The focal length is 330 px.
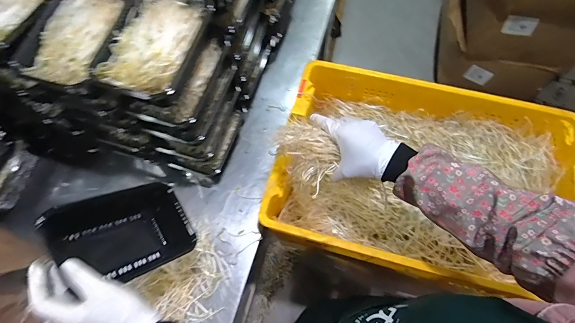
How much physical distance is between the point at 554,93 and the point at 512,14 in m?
0.536

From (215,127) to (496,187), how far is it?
0.452 m

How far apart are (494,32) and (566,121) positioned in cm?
78.3

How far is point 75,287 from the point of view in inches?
14.50

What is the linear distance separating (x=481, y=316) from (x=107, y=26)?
58.2 cm

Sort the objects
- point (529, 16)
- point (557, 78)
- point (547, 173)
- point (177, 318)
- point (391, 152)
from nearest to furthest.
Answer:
1. point (391, 152)
2. point (177, 318)
3. point (547, 173)
4. point (529, 16)
5. point (557, 78)

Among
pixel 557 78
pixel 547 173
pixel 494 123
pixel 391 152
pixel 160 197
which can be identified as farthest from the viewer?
pixel 557 78

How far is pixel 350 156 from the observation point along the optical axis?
19.03 inches

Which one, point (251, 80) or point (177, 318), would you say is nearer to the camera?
point (177, 318)

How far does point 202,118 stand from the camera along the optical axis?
1.779 ft

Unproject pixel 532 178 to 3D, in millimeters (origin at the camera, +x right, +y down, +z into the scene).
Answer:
(505, 34, 670)

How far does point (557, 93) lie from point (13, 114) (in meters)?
1.934

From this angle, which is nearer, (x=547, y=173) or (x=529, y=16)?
(x=547, y=173)

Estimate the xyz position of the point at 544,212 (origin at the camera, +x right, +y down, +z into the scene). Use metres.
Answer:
(0.297, 0.059, 0.376)

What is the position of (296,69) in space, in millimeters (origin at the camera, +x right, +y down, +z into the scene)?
(23, -227, 803)

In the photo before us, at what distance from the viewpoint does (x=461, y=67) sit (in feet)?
5.023

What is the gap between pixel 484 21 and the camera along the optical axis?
126.4cm

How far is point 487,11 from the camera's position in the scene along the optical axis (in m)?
1.225

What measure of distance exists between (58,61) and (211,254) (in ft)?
1.328

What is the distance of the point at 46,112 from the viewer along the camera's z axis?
56.5 cm

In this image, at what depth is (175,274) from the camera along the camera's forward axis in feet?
1.984

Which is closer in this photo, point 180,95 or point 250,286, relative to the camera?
point 180,95

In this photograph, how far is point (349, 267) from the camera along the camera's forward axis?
2.732 feet
